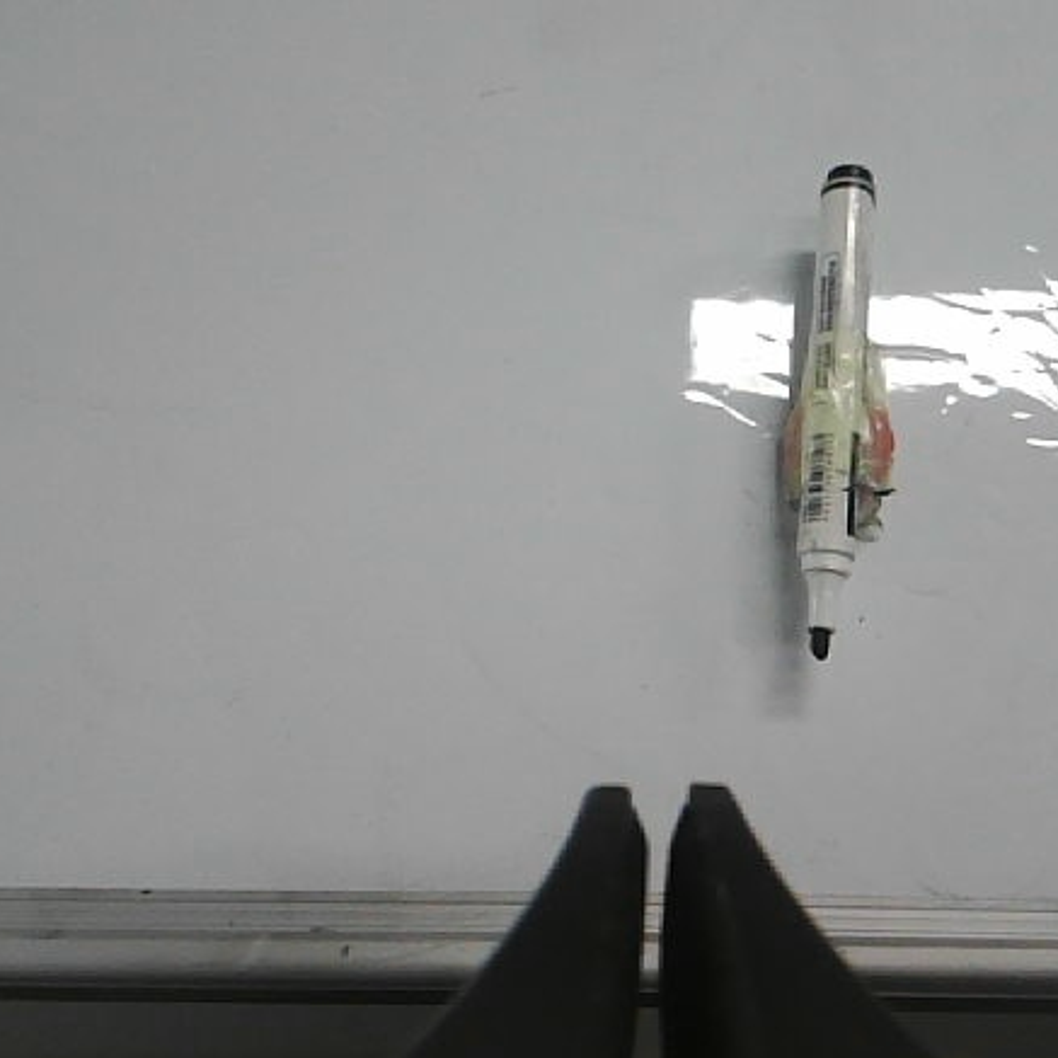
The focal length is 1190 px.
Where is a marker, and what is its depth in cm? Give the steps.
Pixel: (831, 400)
Opposite edges: (836, 168), (836, 618)
Apparent size = 618 - 168 = 450 px
Real size ~ 12.4 cm
Distance from the camera = focal length * real size / apparent size = 1190 * 12.4 / 450 = 32.8 cm
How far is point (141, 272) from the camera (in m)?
0.336
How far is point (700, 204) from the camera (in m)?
0.350
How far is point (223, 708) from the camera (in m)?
0.300
